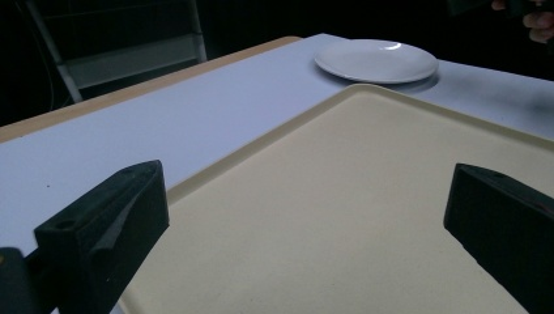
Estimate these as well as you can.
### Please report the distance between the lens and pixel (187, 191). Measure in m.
0.258 meters or so.

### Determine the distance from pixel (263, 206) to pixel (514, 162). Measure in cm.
Somewhere around 25.6 centimeters.

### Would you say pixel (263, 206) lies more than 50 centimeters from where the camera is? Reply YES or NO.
NO.

